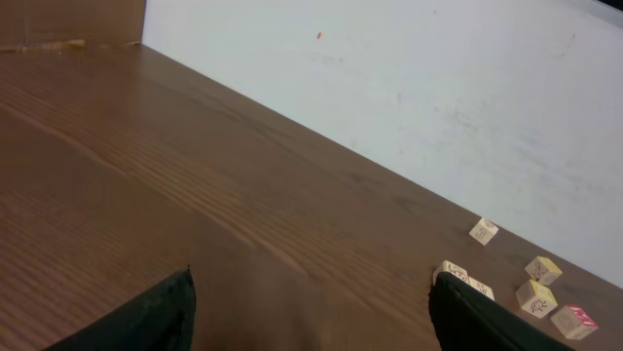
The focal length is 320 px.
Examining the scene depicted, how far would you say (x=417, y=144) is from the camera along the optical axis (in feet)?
1.919

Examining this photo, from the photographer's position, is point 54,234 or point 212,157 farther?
point 212,157

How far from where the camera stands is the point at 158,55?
65.1cm

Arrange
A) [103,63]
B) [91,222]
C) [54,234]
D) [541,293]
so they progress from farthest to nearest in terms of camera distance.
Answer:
[103,63] → [541,293] → [91,222] → [54,234]

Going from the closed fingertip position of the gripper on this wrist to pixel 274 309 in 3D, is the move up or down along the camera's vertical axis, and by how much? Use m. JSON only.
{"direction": "down", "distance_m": 0.084}

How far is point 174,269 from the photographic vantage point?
0.896ft

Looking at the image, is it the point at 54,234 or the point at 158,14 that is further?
the point at 158,14

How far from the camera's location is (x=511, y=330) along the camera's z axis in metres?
0.061

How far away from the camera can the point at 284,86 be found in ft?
2.019

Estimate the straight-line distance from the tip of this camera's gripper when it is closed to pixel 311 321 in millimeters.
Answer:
211

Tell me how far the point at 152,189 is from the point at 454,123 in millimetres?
482

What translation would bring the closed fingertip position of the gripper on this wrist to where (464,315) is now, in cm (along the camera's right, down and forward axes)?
(3.7, -0.1, -2.0)

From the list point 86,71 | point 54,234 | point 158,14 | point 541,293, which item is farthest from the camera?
point 158,14

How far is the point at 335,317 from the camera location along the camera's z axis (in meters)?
0.296

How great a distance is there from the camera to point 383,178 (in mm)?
574

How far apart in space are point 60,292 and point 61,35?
0.476 meters

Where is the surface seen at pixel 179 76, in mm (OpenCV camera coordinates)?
(-257, -190, 600)

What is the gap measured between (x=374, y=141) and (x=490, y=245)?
0.267 meters

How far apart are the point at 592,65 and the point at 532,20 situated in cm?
11.1

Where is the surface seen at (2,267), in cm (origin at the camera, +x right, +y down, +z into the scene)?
(-22.3, 6.5, 22.4)

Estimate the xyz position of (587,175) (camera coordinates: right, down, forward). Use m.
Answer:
(0.458, 0.000, 0.524)

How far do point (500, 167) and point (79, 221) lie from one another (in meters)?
0.610

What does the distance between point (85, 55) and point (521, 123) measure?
74.1 centimetres

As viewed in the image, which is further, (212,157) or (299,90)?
(299,90)

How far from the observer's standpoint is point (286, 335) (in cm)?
26.3

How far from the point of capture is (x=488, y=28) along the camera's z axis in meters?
0.486

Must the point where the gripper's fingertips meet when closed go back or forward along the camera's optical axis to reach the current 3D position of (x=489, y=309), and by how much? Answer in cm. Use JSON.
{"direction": "back", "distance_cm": 2.6}
